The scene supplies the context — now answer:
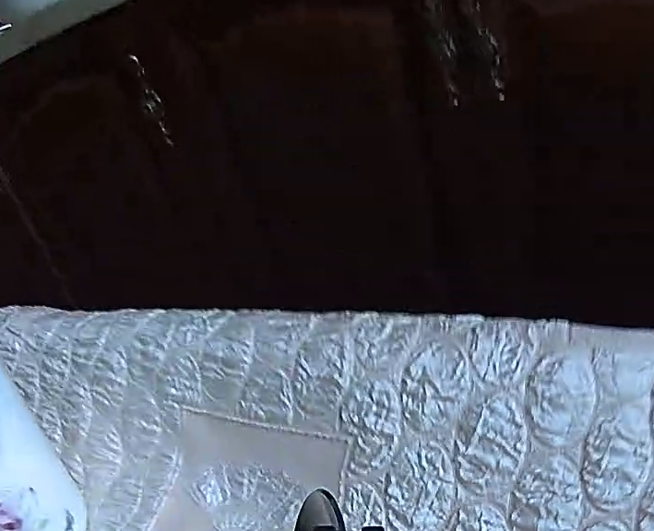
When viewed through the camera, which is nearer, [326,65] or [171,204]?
[326,65]

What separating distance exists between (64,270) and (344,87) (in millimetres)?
667

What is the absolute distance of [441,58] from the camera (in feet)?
2.033

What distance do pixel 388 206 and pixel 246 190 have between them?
0.668 ft

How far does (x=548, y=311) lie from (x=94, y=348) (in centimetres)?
63.8

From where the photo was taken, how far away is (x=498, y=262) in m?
0.756

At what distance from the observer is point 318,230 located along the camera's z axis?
81.7cm

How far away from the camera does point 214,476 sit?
0.273 meters

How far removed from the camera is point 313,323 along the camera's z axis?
287 millimetres

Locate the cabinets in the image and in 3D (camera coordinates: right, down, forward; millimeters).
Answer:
(513,114), at (213, -185, 632)

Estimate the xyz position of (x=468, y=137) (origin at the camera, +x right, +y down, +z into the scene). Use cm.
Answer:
(16.7, -16.0, 66.8)

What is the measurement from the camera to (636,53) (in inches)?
21.11

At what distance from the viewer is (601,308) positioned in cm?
73.9

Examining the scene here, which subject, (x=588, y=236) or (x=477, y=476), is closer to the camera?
(x=477, y=476)

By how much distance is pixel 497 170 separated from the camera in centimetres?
68.1

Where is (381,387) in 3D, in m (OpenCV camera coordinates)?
(0.025, 0.055, 0.253)

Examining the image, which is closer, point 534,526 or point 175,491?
point 534,526

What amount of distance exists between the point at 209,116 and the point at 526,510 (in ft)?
2.202
